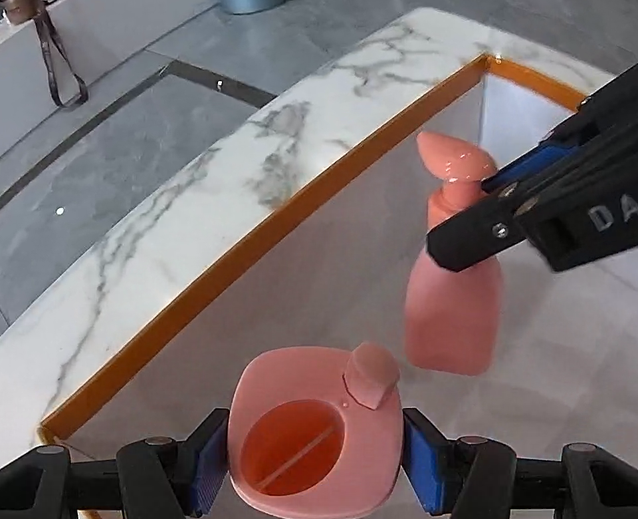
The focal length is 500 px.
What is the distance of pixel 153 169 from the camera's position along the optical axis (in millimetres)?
1055

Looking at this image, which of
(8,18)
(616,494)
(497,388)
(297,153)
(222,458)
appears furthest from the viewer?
(8,18)

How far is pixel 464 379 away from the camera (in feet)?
0.83

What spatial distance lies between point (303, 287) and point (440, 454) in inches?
5.98

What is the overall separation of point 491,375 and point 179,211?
9.81 inches

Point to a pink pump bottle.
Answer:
(451, 310)

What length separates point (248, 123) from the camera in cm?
41.8

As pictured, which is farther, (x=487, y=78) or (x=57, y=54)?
(x=57, y=54)

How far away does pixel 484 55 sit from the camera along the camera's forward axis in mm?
256

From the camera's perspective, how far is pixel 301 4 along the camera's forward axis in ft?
4.78

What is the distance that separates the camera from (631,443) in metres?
0.21

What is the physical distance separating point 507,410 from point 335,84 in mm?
319

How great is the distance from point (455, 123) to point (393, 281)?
10.1 centimetres

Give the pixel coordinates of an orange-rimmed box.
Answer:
(265,230)

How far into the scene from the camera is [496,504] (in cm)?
7.3

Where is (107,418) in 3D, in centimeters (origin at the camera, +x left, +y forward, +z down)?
(8.8, 18.5, 6.4)

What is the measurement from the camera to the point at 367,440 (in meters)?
0.12

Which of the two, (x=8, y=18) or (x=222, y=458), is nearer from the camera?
(x=222, y=458)

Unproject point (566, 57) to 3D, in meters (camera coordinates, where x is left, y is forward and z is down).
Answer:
(-0.246, 0.426, -0.208)
